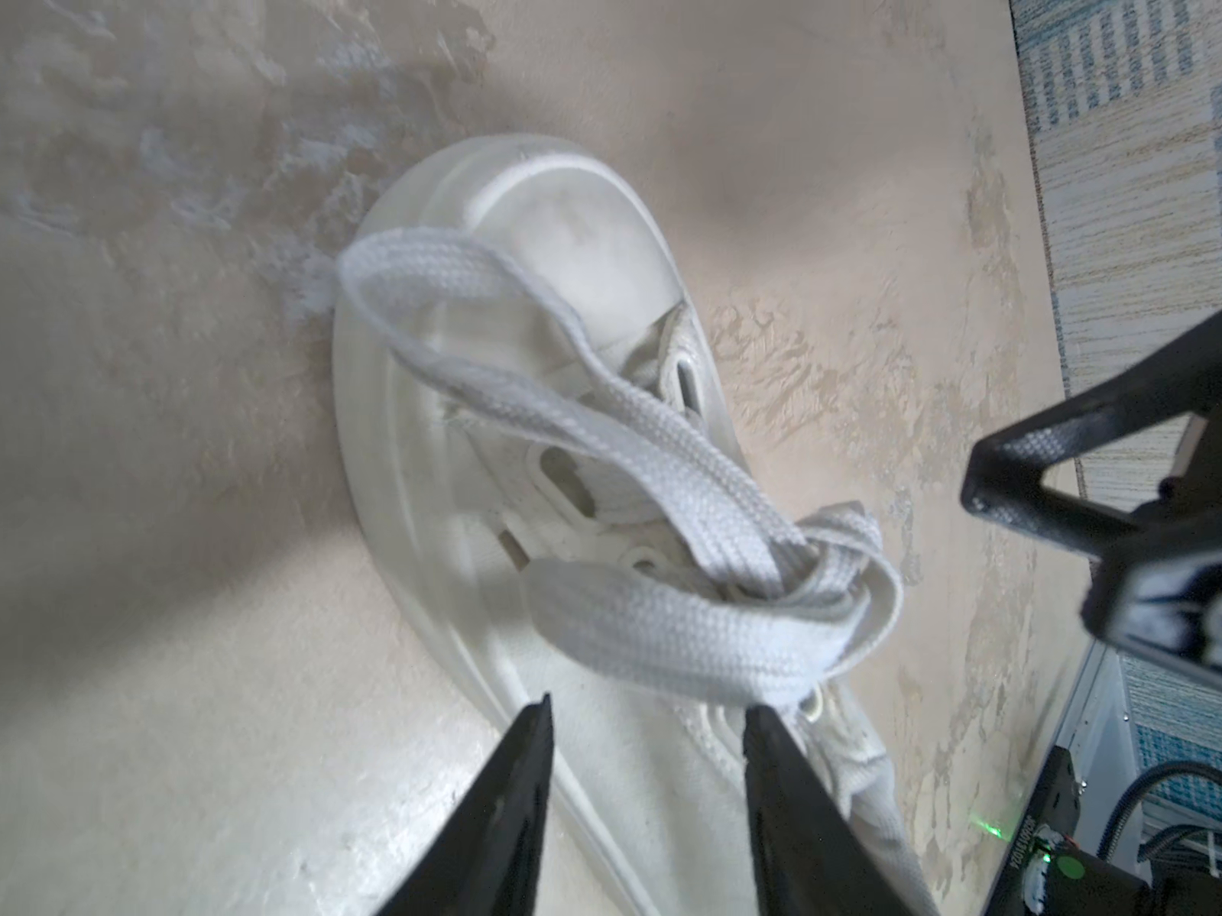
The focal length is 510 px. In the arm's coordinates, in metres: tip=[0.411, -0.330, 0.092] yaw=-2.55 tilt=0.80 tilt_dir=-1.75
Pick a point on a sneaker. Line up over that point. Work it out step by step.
Sneaker: at (649, 643)
Where the gripper would land: (579, 696)
Gap right in the picture ≈ -0.004 m
Gap up in the picture ≈ 0.018 m
Picture right, in the arm's axes = (cos(yaw), sin(yaw)) = (cos(-2.55), sin(-2.55)) = (-0.830, -0.558)
Picture up, in the arm's axes = (-sin(yaw), cos(yaw)) = (0.558, -0.830)
Move = gap right × picture right + gap up × picture up = -0.004 × (-0.830, -0.558) + 0.018 × (0.558, -0.830) = (0.013, -0.013) m
New position = tip + move = (0.411, -0.330) + (0.013, -0.013) = (0.424, -0.343) m
Length of the move = √(0.013² + (-0.013)²) = 0.018 m
Lined up before the move (within 0.02 m)? 0.018 < 0.02, so yes
